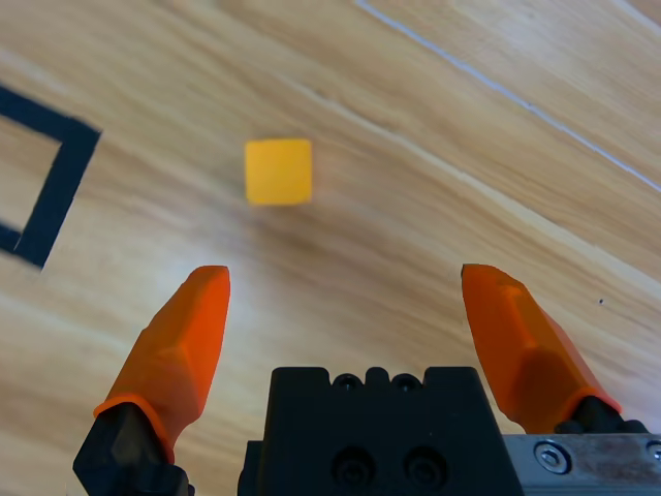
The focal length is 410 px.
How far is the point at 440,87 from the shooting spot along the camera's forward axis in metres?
0.29

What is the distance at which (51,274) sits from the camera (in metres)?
0.27

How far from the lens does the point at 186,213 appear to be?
279 mm

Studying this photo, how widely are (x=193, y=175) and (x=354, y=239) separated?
0.398 feet

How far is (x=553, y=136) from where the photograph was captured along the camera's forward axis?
308 mm

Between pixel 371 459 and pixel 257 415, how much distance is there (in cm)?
26.7

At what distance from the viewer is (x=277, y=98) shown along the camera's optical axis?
27.5 cm

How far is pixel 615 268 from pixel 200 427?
14.05 inches

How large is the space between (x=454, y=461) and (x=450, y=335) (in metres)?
0.27

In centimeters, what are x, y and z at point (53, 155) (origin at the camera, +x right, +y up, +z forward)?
(-18.1, 6.6, 26.2)

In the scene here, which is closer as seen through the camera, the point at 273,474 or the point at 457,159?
the point at 273,474

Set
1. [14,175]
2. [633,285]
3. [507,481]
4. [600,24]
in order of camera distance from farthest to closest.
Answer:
[633,285] > [600,24] > [14,175] > [507,481]

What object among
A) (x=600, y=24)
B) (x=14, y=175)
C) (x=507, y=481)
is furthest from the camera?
(x=600, y=24)

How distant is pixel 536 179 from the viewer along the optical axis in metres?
0.31

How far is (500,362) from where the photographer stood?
11.7 centimetres

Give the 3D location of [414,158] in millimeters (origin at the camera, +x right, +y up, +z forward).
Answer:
(62, 71, 295)

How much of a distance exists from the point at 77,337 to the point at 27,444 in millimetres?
89

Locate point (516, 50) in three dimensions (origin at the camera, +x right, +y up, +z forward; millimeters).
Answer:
(137, 151, 293)

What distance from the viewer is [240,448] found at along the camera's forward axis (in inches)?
12.27

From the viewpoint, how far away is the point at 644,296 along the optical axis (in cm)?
34.2

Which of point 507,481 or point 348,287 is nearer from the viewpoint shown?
point 507,481

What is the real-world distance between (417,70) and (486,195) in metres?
0.10

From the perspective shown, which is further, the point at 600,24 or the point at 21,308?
the point at 600,24
